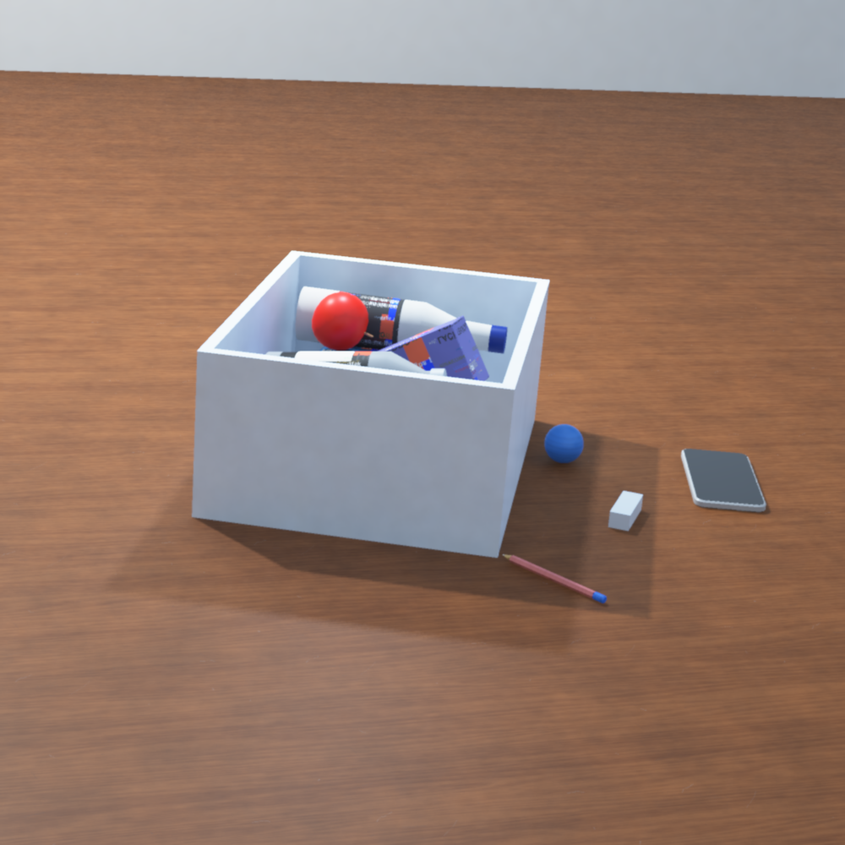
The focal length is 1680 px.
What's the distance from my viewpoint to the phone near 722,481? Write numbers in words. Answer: six feet
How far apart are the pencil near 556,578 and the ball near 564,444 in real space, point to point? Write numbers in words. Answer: one foot
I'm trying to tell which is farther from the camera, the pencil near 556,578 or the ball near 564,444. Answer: the ball
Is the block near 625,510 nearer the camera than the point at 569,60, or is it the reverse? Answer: the block near 625,510
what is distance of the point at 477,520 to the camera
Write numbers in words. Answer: five feet
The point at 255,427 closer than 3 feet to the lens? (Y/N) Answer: N
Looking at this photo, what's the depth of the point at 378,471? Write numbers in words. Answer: five feet
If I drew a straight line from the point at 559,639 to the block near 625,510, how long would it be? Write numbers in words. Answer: one foot
